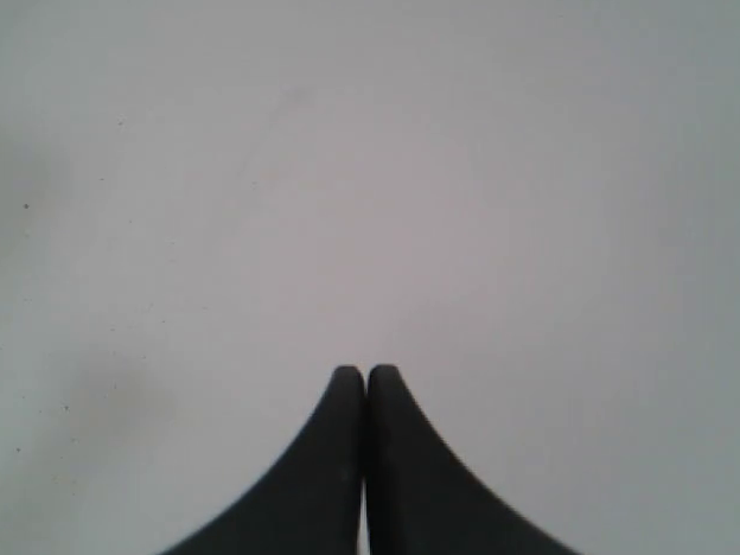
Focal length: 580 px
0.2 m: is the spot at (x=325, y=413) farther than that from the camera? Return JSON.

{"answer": false}

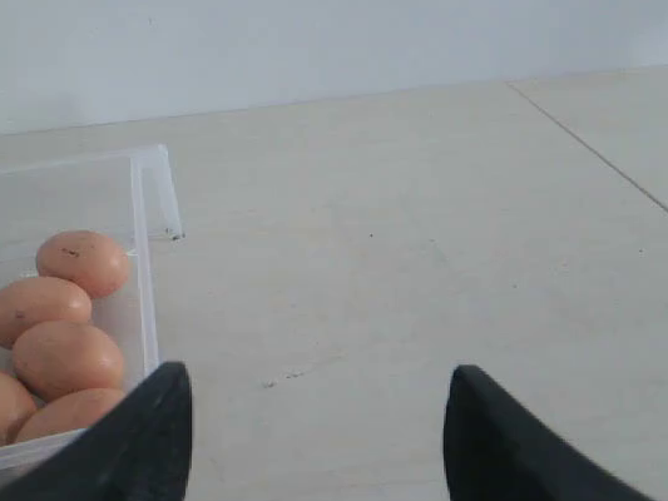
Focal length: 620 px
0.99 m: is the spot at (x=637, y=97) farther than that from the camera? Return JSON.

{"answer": false}

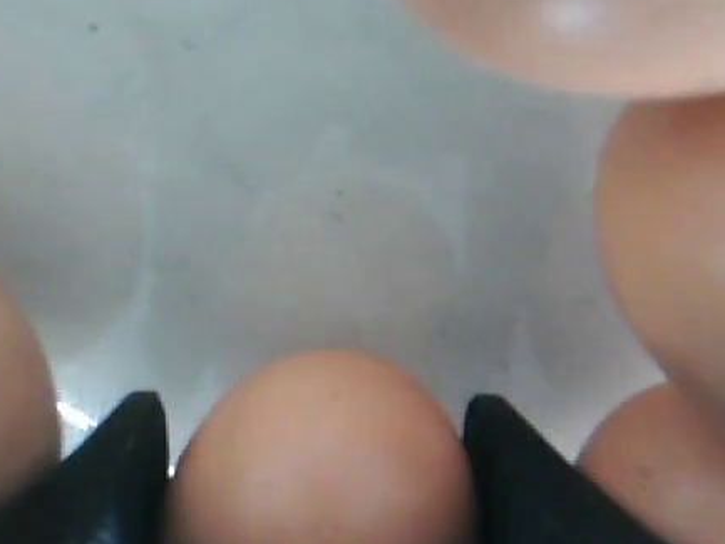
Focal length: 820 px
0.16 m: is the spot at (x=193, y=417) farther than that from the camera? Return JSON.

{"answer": false}

